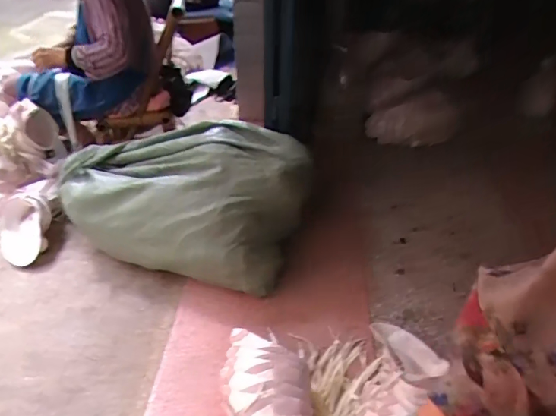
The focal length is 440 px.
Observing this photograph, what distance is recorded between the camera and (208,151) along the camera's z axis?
120.7 centimetres

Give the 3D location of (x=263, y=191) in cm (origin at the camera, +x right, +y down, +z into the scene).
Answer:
(-3.8, -4.4, 116.9)

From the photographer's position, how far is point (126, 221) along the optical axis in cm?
118.7

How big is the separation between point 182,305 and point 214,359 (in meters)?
0.19

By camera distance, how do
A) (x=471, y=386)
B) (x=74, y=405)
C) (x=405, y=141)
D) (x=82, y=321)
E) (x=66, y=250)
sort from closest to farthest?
1. (x=471, y=386)
2. (x=74, y=405)
3. (x=82, y=321)
4. (x=66, y=250)
5. (x=405, y=141)

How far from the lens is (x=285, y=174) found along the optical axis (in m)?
1.21

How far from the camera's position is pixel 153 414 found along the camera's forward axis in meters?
0.93

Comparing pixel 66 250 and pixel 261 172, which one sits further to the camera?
pixel 66 250

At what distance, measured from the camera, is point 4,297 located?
125.2cm

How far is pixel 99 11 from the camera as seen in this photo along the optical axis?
1.40m

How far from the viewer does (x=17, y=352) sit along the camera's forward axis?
42.97 inches

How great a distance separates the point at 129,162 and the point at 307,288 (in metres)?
0.65

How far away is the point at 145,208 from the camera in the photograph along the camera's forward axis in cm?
117.3

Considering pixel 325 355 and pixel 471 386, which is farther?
pixel 325 355

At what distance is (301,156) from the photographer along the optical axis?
4.090 ft

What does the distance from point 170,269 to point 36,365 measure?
388 mm

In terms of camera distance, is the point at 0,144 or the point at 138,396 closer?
the point at 138,396

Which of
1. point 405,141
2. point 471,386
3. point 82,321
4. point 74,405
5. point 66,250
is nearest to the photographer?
point 471,386

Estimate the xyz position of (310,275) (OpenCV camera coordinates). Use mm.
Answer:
(96, 202, 1300)

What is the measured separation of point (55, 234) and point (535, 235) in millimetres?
1684

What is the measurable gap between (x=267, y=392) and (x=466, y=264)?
0.85 m

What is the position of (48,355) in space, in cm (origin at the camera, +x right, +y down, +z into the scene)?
(-56.5, 36.3, 107.5)

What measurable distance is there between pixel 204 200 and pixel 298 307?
37.5cm
